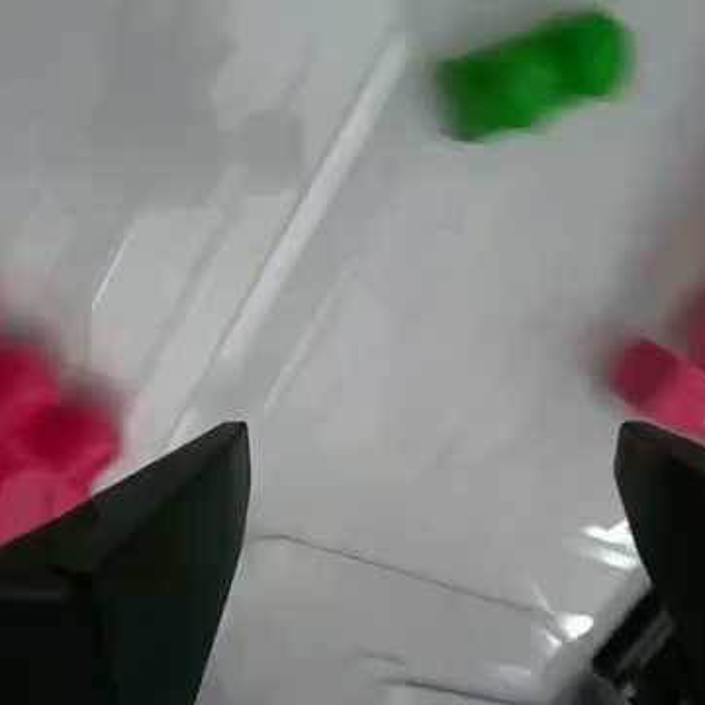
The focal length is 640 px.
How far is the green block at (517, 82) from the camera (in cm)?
22.7
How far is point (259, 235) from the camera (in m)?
0.262
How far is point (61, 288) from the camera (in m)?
0.246
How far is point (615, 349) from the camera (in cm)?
33.5
